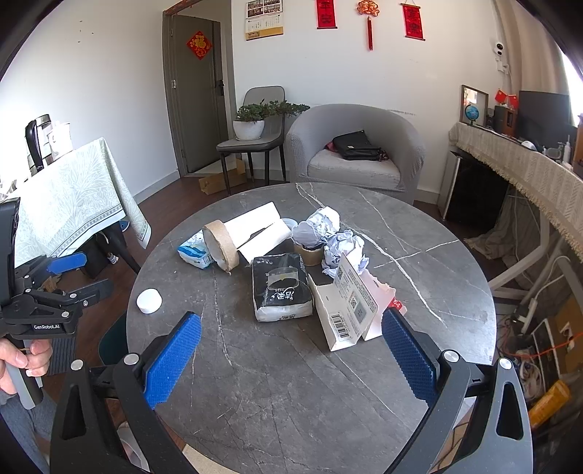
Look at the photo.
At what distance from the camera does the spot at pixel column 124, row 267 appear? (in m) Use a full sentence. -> Along the camera's viewing axis, the spot at pixel column 124, row 267 is 1.053 m out.
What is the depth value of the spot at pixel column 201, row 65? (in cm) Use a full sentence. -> Along the camera's viewing axis, the spot at pixel column 201, row 65 is 184.5 cm out.
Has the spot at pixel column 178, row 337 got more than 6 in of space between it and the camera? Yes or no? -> No.
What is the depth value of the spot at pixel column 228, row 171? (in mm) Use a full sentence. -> The camera sees the spot at pixel column 228, row 171 at a depth of 1903 mm.
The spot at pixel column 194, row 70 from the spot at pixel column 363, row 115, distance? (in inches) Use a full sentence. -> Between the spot at pixel column 194, row 70 and the spot at pixel column 363, row 115, the distance is 79.9 in.
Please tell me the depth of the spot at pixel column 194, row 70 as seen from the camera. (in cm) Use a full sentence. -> Looking through the camera, the spot at pixel column 194, row 70 is about 179.1 cm away.
